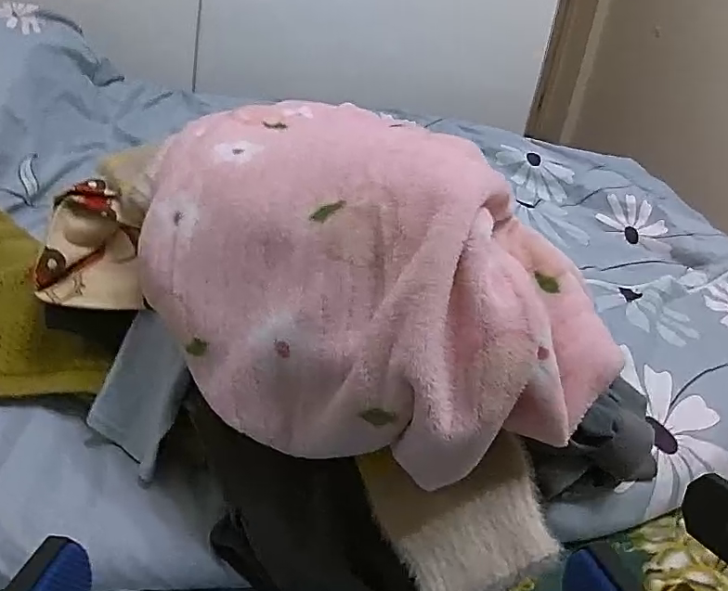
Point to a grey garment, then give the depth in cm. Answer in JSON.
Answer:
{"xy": [615, 441], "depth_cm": 39.3}

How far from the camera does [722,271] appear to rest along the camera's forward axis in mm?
793

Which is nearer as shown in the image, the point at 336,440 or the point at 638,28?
the point at 336,440

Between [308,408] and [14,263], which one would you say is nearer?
[308,408]

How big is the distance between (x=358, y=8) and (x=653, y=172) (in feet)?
5.773

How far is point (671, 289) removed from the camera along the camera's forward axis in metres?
0.745

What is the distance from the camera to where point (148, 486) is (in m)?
0.361

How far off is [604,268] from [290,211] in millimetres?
637

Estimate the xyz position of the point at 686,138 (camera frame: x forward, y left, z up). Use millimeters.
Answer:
(2242, -1467, 755)

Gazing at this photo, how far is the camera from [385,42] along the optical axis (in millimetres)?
1494

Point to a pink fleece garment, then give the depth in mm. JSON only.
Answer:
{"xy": [350, 295], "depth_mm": 269}

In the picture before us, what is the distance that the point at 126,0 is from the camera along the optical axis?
125.4 centimetres

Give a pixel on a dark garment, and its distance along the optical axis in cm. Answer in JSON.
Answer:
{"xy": [304, 538], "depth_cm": 30.6}

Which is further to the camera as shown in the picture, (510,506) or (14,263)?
(14,263)

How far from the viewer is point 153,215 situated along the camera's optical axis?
0.333m

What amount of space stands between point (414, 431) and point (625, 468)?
0.799 ft

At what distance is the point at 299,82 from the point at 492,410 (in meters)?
1.433

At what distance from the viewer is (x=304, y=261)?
281mm

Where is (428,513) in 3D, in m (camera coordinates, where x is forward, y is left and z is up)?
(0.297, -0.037, -0.119)

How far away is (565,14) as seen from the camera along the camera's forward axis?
9.828ft
